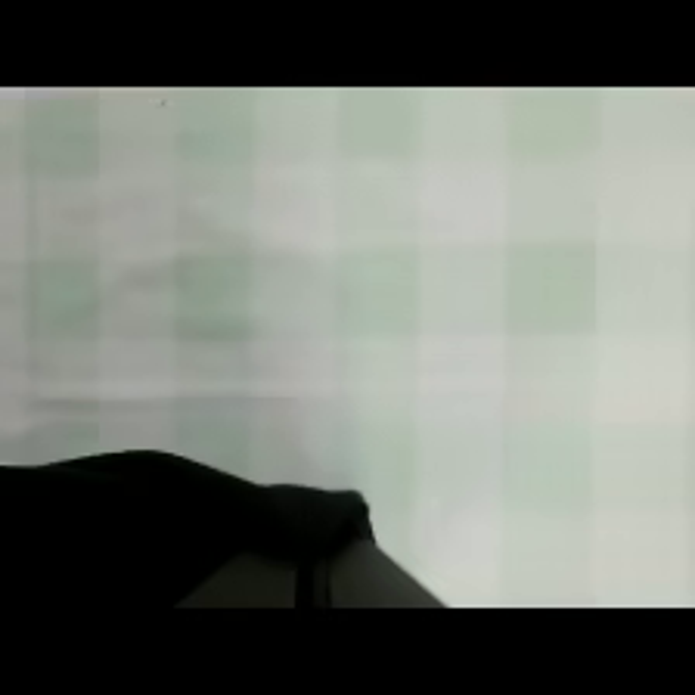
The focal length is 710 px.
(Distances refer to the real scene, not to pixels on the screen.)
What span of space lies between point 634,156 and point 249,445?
229 millimetres

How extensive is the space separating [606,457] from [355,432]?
12.0 cm

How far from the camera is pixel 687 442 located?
336 millimetres

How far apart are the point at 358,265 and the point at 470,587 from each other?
0.17 meters

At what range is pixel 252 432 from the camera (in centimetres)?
36.1

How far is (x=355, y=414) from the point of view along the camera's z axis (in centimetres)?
35.4

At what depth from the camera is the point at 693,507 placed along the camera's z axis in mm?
337

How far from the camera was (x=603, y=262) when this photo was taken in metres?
0.34

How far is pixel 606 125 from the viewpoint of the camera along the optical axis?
333mm

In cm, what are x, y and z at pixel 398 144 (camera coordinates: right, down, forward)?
(4.7, -11.7, 34.5)

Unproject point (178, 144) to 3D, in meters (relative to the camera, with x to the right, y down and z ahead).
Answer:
(-0.062, -0.122, 0.359)

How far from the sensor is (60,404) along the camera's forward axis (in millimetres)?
372

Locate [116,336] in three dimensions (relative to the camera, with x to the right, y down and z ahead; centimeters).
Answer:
(-9.6, -2.6, 36.8)

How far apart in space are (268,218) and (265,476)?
0.13 m

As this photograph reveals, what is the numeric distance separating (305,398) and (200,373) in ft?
0.18

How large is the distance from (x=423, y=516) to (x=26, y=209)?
0.26 m

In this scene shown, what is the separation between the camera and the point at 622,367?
0.34m

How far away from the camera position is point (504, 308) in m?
0.34
